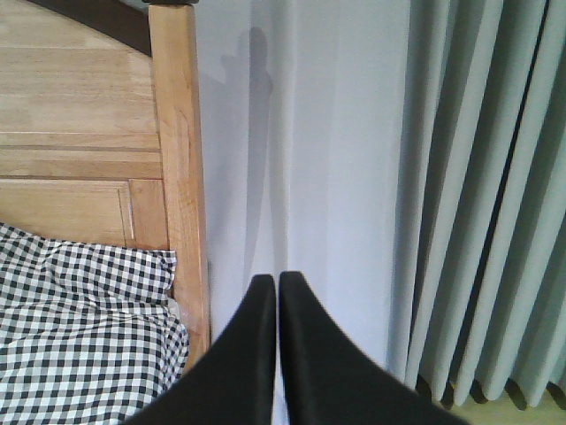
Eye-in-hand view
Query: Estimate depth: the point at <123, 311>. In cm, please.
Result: 77 centimeters or so.
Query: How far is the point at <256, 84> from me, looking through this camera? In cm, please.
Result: The camera is 86 centimeters from the point at <256, 84>.
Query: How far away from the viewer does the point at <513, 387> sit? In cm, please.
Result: Close to 131 centimeters.
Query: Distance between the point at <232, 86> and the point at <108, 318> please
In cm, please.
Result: Approximately 48 centimeters.
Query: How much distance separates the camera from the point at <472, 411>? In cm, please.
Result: Maybe 125 centimeters.
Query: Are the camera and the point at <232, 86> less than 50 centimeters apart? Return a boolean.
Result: False
